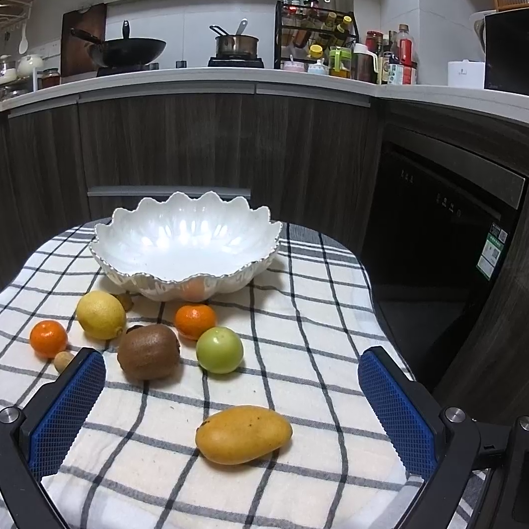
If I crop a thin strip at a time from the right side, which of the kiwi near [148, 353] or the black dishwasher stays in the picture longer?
The kiwi.
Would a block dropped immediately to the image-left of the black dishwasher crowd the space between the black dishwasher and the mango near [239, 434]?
Yes.
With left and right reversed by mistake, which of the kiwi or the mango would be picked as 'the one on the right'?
The kiwi.
